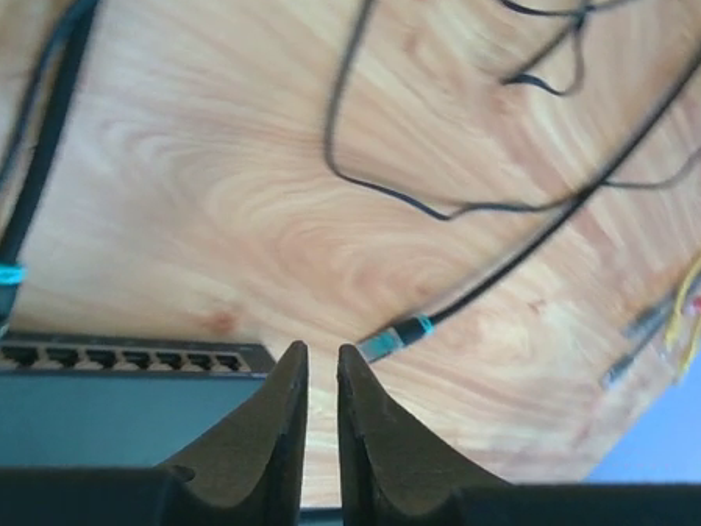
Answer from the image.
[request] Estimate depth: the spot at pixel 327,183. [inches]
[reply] 10.1
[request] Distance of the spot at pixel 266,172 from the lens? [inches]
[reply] 9.2
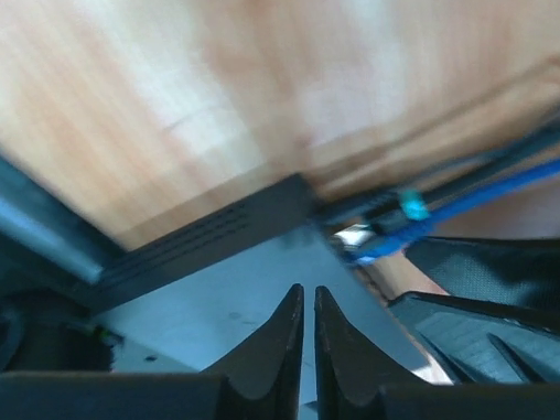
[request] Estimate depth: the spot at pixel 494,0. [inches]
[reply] 4.6
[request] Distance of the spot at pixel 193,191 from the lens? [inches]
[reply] 6.4
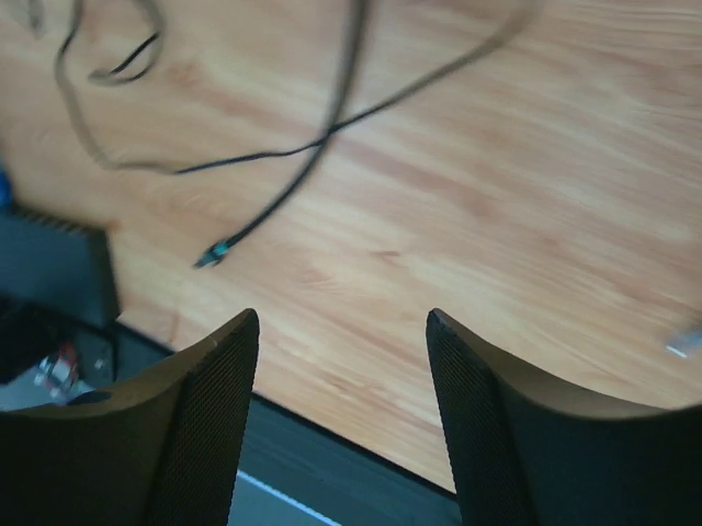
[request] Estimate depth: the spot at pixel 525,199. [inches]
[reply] 10.4
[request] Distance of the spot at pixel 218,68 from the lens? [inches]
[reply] 11.5
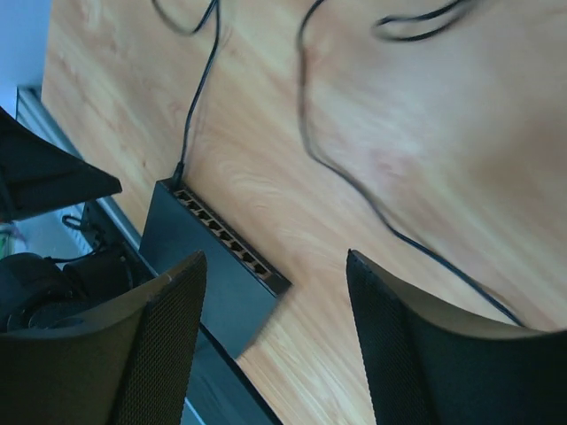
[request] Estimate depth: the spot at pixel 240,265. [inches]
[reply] 11.6
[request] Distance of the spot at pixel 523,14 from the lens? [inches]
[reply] 6.6
